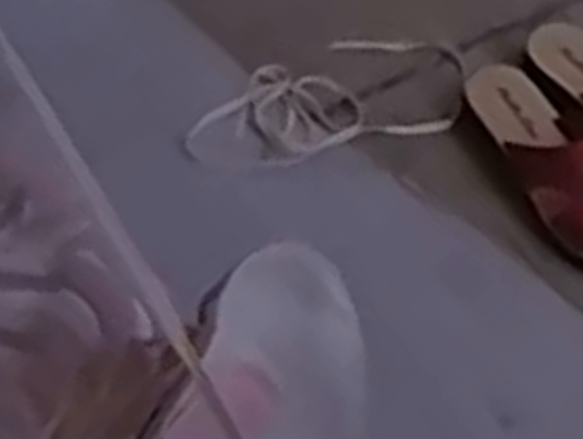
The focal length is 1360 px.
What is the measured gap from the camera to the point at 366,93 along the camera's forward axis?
1222mm

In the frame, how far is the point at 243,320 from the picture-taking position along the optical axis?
0.711m

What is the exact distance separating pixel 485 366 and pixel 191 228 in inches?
10.42

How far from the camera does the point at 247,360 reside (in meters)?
0.724

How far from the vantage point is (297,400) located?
0.745 metres

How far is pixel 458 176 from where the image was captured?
1186 millimetres

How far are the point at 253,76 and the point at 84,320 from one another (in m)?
0.369

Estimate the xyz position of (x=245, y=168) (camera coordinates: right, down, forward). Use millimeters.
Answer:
(-40, -44, 1170)

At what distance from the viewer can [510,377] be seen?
109.2 cm

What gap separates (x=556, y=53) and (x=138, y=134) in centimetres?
37.1

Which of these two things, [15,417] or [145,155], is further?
[145,155]

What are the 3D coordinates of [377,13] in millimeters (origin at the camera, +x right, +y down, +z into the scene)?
(80, -194, 1285)

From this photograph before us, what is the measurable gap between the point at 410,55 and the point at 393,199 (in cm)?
16.0

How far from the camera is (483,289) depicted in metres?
1.131

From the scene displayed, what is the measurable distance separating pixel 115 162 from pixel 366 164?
0.709ft

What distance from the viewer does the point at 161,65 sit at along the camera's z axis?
121.0 centimetres

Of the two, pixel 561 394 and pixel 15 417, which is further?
pixel 561 394

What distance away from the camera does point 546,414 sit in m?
1.071

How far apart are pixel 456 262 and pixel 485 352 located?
3.23 inches

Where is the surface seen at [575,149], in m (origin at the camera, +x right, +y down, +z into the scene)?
(0.228, -0.057, 1.120)
